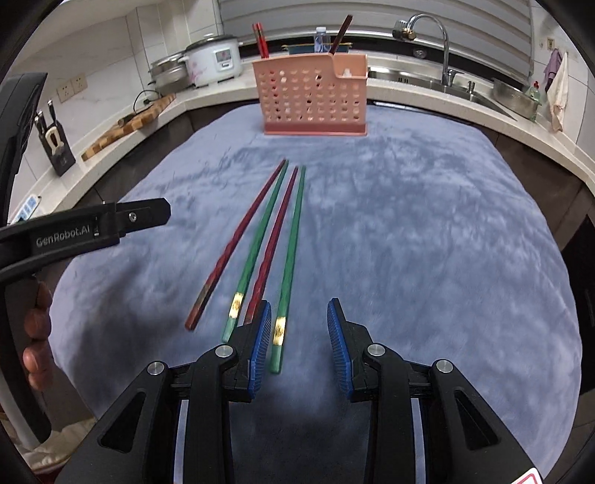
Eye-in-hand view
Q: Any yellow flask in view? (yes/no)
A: no
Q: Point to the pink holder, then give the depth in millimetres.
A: (312, 101), 314 millimetres
